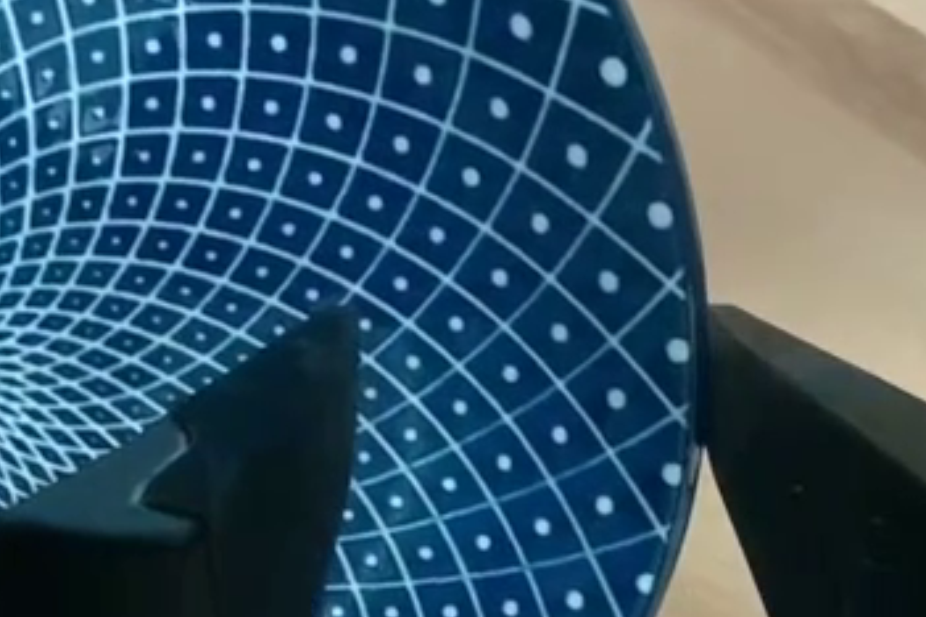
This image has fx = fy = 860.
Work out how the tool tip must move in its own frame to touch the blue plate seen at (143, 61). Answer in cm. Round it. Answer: 5 centimeters to the left, 3 centimeters up and 2 centimeters forward
